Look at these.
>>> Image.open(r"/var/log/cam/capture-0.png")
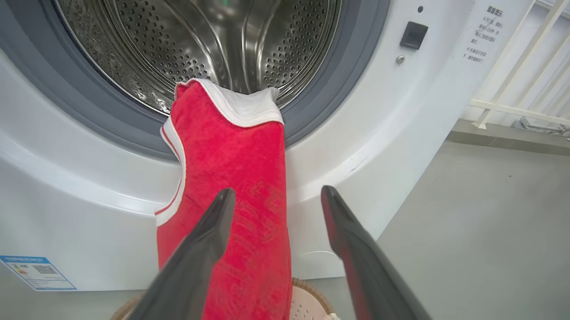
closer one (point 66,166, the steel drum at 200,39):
point 66,166
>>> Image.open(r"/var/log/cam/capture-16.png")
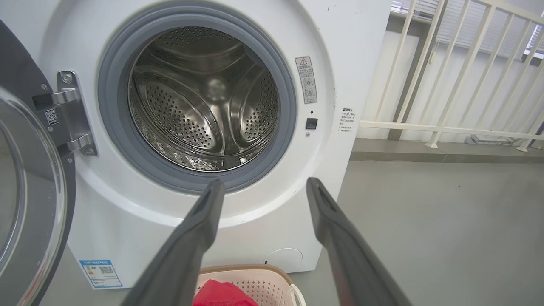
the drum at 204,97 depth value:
0.68 m
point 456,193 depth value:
1.13 m
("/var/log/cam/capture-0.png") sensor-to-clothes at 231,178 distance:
0.22 m
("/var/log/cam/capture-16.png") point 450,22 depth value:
1.24 m
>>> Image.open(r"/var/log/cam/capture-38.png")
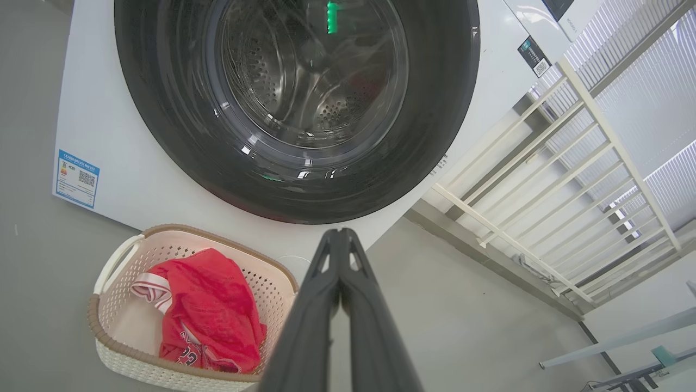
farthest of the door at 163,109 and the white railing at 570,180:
the white railing
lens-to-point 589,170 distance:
1.57 m
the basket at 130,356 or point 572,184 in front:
the basket at 130,356
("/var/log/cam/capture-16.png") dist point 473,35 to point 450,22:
0.20 m
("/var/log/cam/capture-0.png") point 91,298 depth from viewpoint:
0.37 m
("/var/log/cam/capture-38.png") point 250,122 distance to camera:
0.45 m
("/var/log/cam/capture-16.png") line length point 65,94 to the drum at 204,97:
0.42 m
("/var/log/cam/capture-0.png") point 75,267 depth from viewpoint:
0.31 m
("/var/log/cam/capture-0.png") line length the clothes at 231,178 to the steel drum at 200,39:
0.42 m
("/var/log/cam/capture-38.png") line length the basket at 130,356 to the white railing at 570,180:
2.15 m
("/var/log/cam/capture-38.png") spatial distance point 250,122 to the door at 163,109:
0.13 m
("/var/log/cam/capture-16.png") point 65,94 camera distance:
0.29 m
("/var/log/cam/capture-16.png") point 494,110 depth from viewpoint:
1.56 m
